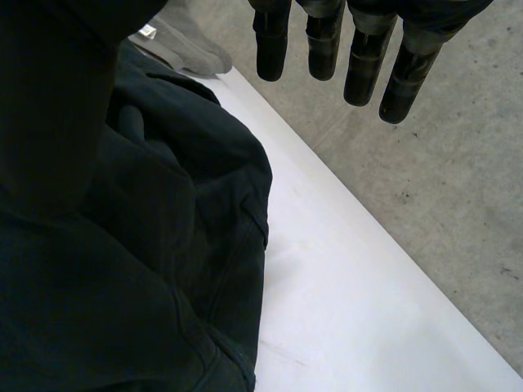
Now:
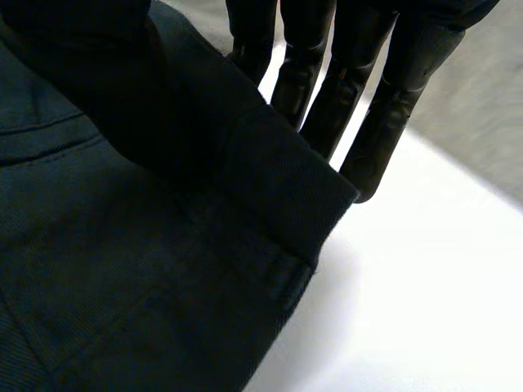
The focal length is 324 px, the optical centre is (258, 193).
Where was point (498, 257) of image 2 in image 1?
[360, 252]
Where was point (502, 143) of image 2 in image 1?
[376, 178]
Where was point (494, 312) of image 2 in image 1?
[351, 280]
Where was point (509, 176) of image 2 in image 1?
[377, 202]
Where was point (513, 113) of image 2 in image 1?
[385, 160]
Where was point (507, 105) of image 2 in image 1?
[382, 153]
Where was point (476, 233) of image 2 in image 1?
[350, 237]
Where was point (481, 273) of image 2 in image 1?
[348, 259]
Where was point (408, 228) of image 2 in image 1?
[310, 227]
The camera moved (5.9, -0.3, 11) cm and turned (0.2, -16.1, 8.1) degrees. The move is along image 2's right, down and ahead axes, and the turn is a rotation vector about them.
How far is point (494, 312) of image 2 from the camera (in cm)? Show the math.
Same point in image 1: (351, 280)
Lens distortion: small
Without the rotation = (351, 280) rotated by (-0.2, 16.1, -8.1) degrees = (475, 271)
Disparity in y = 271 - 312 = -41 px
Pixels from centre = 271 - 193 = 78 px
Depth = (focal length * move down - pixels from centre * move ahead) / disparity = (324 * (-0.3) - 78 * 11) / (-41) = (-97.2 - 858) / (-41) = -955.2 / (-41) = 23.3 cm
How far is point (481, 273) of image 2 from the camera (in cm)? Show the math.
Same point in image 1: (348, 259)
Lens distortion: small
Without the rotation = (348, 259) rotated by (-0.2, 16.1, -8.1) degrees = (468, 247)
Disparity in y = 247 - 273 = -26 px
Pixels from centre = 247 - 193 = 54 px
Depth = (focal length * move down - pixels from centre * move ahead) / disparity = (324 * (-0.3) - 54 * 11) / (-26) = (-97.2 - 594) / (-26) = -691.2 / (-26) = 26.6 cm
